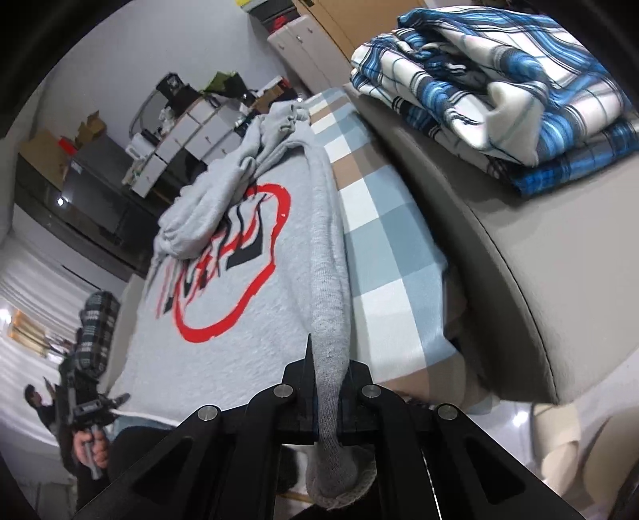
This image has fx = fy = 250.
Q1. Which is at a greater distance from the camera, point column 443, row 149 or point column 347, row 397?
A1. point column 443, row 149

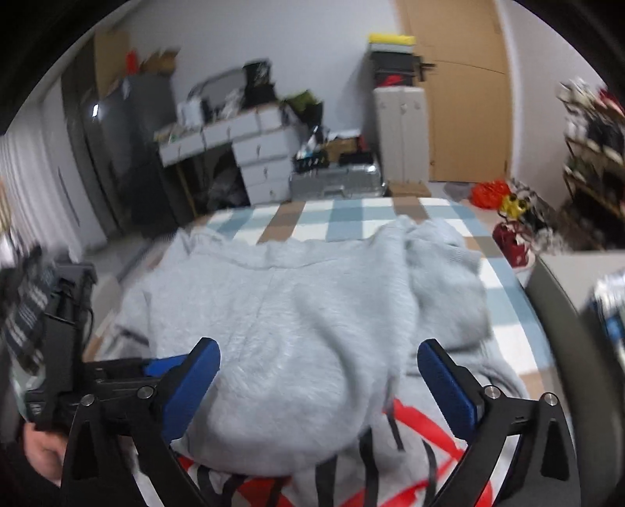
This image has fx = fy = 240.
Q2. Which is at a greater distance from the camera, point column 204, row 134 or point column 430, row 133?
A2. point column 430, row 133

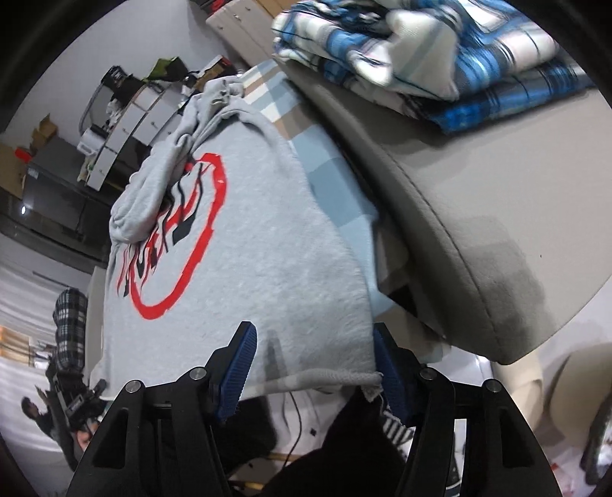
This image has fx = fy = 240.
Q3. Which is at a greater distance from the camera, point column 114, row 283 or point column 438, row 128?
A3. point column 114, row 283

